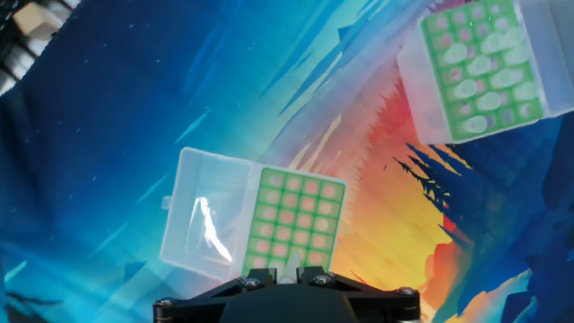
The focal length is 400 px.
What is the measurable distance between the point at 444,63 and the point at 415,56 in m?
0.050

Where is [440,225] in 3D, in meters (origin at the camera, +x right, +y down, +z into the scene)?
(0.193, 0.075, 0.524)

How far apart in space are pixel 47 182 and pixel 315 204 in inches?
14.85

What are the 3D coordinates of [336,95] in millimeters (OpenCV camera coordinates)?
(60, -93, 526)

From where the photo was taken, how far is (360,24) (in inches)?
20.58

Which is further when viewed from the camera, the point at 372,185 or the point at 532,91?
the point at 372,185

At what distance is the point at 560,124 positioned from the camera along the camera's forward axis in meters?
0.513

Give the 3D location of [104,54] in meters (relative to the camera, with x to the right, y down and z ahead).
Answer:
(-0.247, -0.149, 0.539)

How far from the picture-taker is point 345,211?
0.529 m

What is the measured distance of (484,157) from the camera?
0.519 m

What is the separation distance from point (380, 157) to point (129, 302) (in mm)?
383

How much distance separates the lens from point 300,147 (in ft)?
1.738

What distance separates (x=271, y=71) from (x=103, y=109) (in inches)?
8.99

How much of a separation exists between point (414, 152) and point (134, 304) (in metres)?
0.420

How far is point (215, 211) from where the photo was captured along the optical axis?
1.752ft

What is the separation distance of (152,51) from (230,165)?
0.182m

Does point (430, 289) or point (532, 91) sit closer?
point (532, 91)

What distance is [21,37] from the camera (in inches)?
21.45

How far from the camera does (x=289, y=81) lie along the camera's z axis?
529 millimetres

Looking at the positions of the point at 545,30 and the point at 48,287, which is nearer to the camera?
the point at 545,30

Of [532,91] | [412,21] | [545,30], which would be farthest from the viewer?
[412,21]

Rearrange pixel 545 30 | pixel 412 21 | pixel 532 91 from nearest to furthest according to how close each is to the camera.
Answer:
pixel 532 91, pixel 545 30, pixel 412 21

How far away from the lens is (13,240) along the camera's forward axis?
518 millimetres
